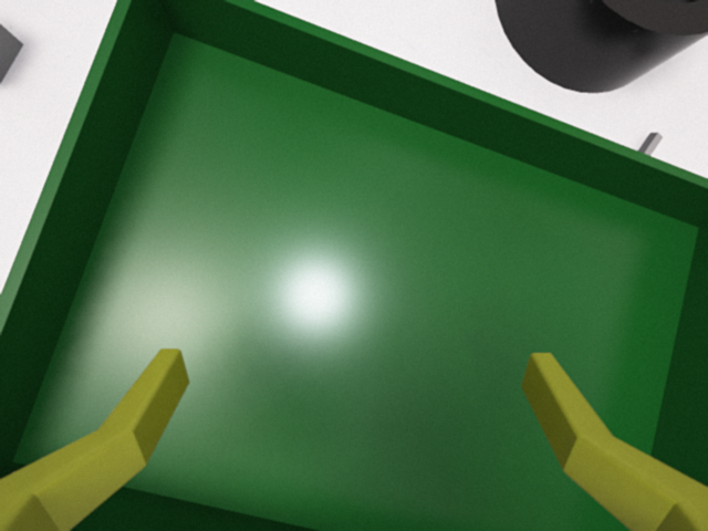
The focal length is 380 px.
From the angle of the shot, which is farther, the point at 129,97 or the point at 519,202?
the point at 519,202

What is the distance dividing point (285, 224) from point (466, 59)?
126 mm

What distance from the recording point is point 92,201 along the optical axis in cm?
15.2

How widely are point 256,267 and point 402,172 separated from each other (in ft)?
0.271

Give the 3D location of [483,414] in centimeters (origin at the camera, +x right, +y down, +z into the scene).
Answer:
(6.2, 7.2, 18.4)

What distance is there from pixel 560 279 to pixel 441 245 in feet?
0.212

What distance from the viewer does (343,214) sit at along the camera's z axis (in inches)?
7.07

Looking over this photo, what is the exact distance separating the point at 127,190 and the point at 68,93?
5.1 cm

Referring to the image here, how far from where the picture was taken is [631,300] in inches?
7.84

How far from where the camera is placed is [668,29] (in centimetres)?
15.8

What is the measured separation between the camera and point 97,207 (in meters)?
0.157

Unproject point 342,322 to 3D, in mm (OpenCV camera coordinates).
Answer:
(-5, 26, 177)

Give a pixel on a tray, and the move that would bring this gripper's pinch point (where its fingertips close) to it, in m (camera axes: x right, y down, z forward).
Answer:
(344, 285), offset (-0.005, -0.019, 0.072)

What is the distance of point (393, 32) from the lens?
19.2 centimetres

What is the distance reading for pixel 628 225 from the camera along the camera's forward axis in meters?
0.202

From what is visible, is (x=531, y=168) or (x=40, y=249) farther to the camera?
(x=531, y=168)

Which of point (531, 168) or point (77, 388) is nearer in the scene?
point (77, 388)

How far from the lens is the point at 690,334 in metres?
0.195
